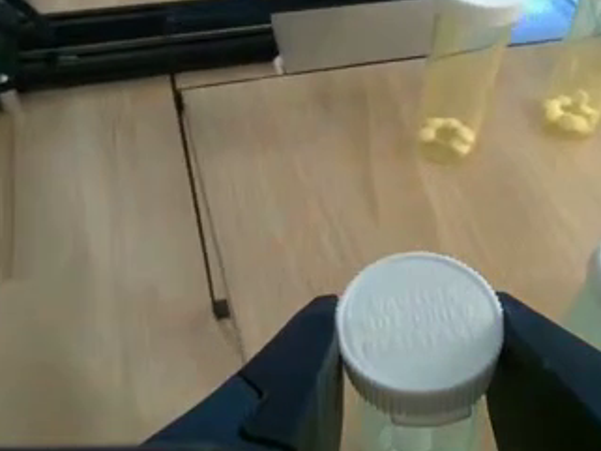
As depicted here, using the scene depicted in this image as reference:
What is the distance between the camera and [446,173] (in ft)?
0.669

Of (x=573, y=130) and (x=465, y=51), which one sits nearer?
(x=465, y=51)

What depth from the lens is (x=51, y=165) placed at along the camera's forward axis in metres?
0.412

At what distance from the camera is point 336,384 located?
0.283 feet

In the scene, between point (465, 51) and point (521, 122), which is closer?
point (465, 51)

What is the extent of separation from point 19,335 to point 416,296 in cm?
29.0

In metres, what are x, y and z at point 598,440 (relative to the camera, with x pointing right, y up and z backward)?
(0.030, -0.022, -0.059)

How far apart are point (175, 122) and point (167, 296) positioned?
149 mm

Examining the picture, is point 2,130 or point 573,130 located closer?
point 573,130

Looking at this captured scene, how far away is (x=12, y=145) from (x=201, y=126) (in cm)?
26.0

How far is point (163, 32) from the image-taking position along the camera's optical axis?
491 mm

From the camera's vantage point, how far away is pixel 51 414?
0.989ft

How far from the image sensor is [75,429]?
297 mm

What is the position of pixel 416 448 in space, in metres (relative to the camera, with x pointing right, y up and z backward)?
(0.021, -0.040, -0.107)

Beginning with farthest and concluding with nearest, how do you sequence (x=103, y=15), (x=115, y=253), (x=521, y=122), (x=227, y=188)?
(x=103, y=15) → (x=115, y=253) → (x=521, y=122) → (x=227, y=188)

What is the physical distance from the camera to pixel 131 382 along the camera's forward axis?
0.312m

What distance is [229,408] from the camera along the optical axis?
0.067m

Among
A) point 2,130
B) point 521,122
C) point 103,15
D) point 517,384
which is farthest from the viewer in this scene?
point 103,15

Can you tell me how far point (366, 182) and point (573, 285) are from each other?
0.073 meters

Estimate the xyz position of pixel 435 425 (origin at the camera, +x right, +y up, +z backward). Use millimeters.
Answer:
(21, -31, -94)

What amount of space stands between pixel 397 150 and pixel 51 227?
0.814 feet

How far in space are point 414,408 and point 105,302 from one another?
28.3cm

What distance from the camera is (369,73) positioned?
0.783ft
